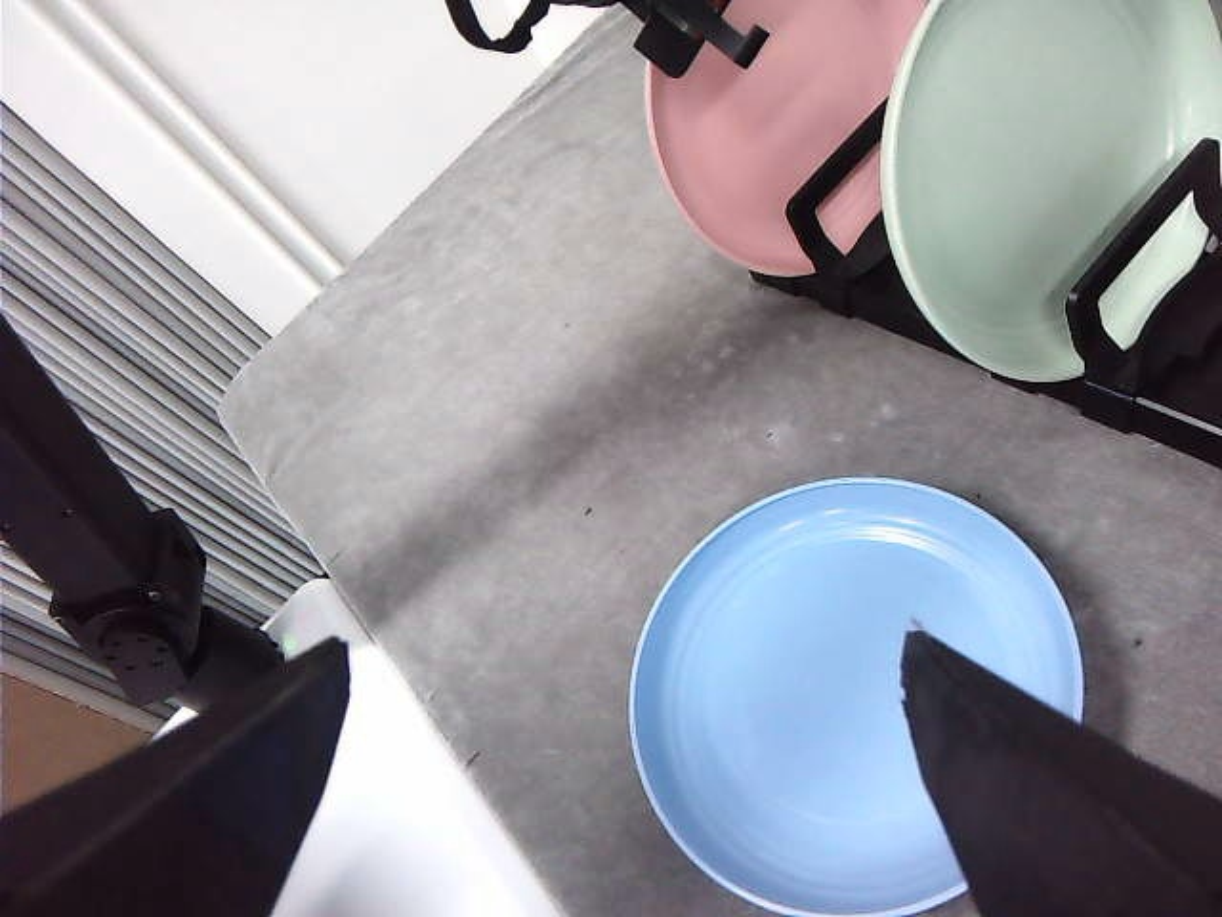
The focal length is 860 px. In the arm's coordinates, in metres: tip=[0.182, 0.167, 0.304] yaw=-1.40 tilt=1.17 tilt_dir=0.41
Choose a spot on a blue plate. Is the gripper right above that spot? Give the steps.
Blue plate: pixel (821, 709)
Where the gripper would land: below the image
Offset right in the image ≈ -0.044 m
Offset up in the image ≈ 0.117 m
Image right, in the arm's axes = (cos(yaw), sin(yaw)) = (cos(-1.40), sin(-1.40)) = (0.170, -0.985)
Image up, in the arm's axes = (-sin(yaw), cos(yaw)) = (0.985, 0.170)
Move = offset right * image right + offset up * image up = -0.044 * (0.170, -0.985) + 0.117 * (0.985, 0.170) = (0.108, 0.063) m
Goal = tip + move = (0.182, 0.167) + (0.108, 0.063) = (0.290, 0.230) m
Distance to move = sqrt(0.108^2 + 0.063^2) = 0.125 m
Lined up (within 0.02 m)? 0.125 >= 0.02, so no
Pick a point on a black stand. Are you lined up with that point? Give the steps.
Black stand: pixel (115, 575)
Where the gripper would land: below the image
Offset right in the image ≈ -0.376 m
Offset up in the image ≈ 0.201 m
Image right, in the arm's axes = (cos(yaw), sin(yaw)) = (cos(-1.40), sin(-1.40)) = (0.170, -0.985)
Image up, in the arm's axes = (-sin(yaw), cos(yaw)) = (0.985, 0.170)
Move = offset right * image right + offset up * image up = -0.376 * (0.170, -0.985) + 0.201 * (0.985, 0.170) = (0.134, 0.405) m
Goal = tip + move = (0.182, 0.167) + (0.134, 0.405) = (0.316, 0.572) m
Distance to move = sqrt(0.134^2 + 0.405^2) = 0.427 m
Lined up (within 0.02 m)? 0.427 >= 0.02, so no
